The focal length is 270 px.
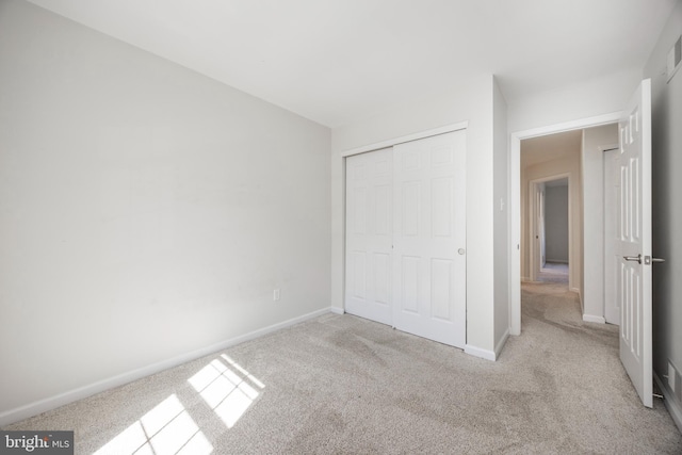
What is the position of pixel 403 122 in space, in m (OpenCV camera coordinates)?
(0.72, -1.21, 3.06)

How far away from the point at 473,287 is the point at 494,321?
13.3 inches

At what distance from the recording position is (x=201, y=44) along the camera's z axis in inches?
82.3

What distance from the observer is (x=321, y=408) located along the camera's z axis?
1.75 metres

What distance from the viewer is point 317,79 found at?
2.57 meters

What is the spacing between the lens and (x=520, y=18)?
1789 mm

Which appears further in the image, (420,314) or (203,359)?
(420,314)

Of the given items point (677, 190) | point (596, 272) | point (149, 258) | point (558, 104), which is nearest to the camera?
point (677, 190)

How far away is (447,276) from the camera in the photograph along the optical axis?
274 cm

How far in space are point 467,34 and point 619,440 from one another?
2696 millimetres

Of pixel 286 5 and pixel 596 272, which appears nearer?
pixel 286 5

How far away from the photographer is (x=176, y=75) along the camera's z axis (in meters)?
2.33

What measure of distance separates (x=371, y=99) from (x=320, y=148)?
0.99 m

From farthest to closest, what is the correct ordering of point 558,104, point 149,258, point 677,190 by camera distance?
1. point 558,104
2. point 149,258
3. point 677,190

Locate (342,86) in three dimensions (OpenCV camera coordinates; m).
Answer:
(0.02, -1.43, 2.71)

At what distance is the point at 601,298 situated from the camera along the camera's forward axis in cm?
334

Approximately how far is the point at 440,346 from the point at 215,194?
2.69m

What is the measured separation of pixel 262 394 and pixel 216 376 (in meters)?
0.50

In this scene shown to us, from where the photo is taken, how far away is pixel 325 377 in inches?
83.4

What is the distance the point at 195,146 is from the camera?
8.02 feet

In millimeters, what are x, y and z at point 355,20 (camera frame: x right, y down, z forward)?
(99, -1420, 1828)

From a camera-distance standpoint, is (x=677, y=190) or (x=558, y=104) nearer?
(x=677, y=190)

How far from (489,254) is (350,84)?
212 centimetres
